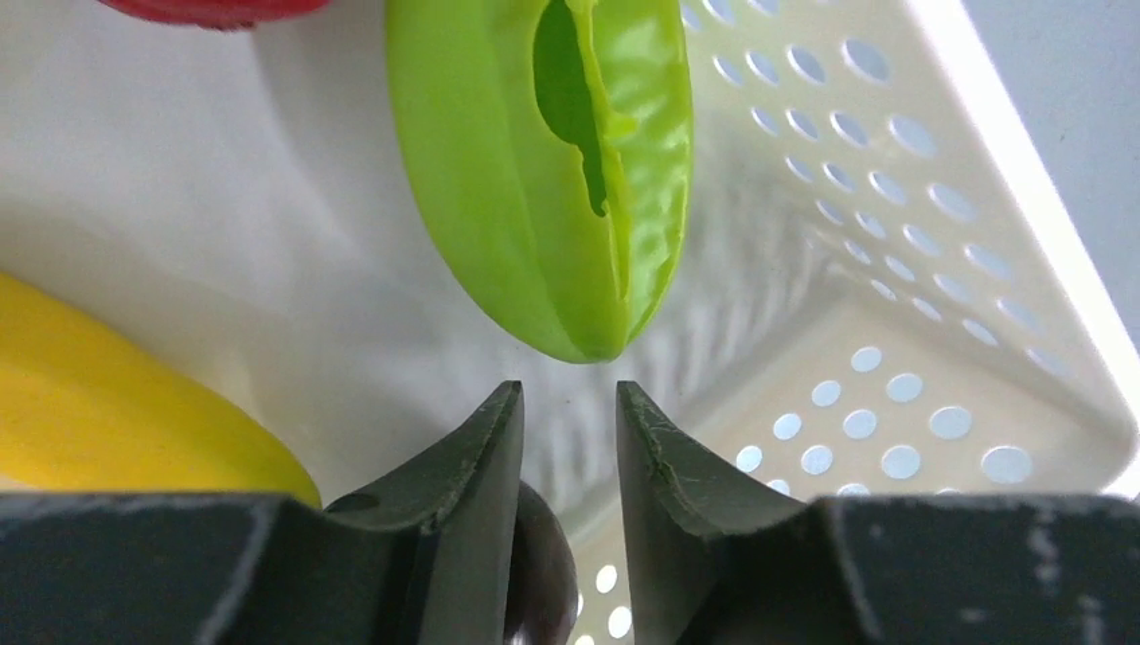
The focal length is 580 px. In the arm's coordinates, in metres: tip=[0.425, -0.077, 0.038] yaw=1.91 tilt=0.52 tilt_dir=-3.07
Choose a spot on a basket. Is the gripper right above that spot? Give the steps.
Basket: pixel (885, 350)
Where the gripper would land: (556, 357)
Offset right in the picture ≈ 0.090 m
Offset up in the picture ≈ 0.006 m
Picture right, in the arm's axes = (cos(yaw), sin(yaw)) = (cos(1.91), sin(1.91)) = (-0.333, 0.943)
Picture up, in the arm's axes = (-sin(yaw), cos(yaw)) = (-0.943, -0.333)
Move = offset right × picture right + offset up × picture up = 0.090 × (-0.333, 0.943) + 0.006 × (-0.943, -0.333) = (-0.036, 0.083) m
Goal = tip + move = (0.425, -0.077) + (-0.036, 0.083) = (0.389, 0.006) m
Length of the move = √((-0.036)² + 0.083²) = 0.090 m
Lined up (within 0.02 m)? 0.090 ≥ 0.02, so no
